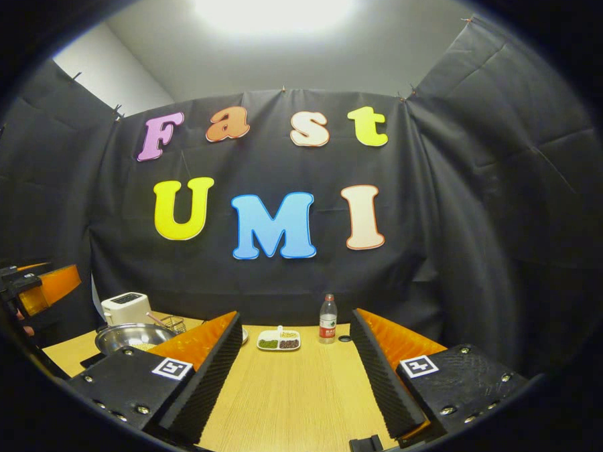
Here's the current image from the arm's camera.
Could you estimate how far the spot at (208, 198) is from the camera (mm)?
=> Roughly 895 millimetres.
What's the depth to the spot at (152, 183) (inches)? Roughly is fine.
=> It's 34 inches away.
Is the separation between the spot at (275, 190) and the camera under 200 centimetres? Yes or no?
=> Yes.
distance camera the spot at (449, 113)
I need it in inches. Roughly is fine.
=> It's roughly 25 inches from the lens.
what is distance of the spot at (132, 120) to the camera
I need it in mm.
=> Around 848 millimetres.
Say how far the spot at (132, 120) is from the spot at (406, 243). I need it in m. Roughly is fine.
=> 1.69 metres
